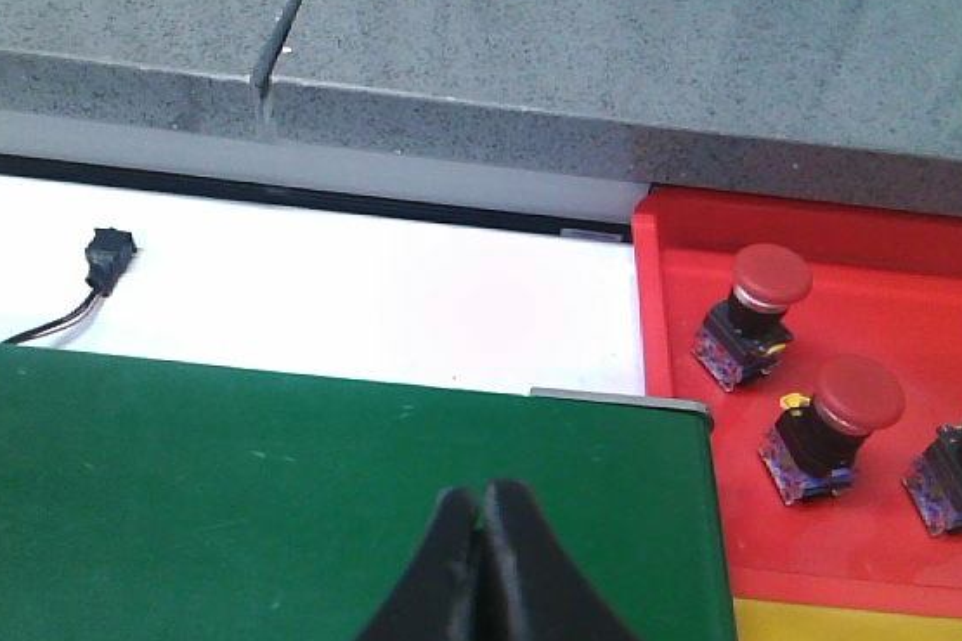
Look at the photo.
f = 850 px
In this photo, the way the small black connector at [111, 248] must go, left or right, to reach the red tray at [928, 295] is right.
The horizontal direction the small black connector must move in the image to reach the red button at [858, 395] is right.
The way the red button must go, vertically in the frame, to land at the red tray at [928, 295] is up.
